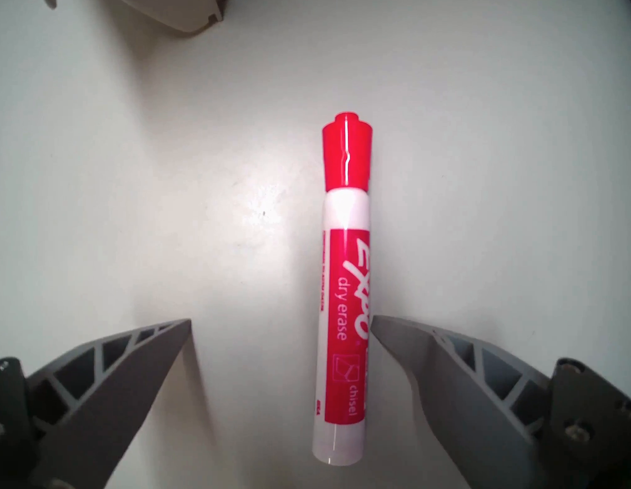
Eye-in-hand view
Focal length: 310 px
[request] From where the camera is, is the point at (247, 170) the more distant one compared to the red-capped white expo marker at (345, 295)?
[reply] Yes.
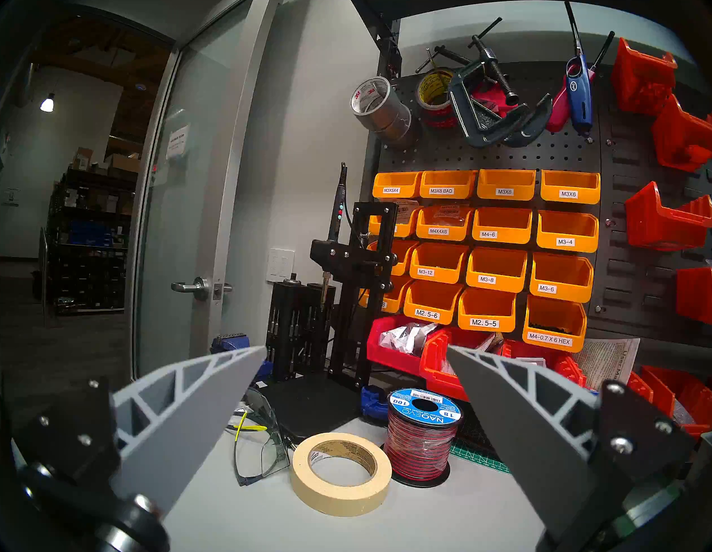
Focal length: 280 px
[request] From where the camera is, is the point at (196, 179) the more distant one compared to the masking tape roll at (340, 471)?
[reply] Yes.
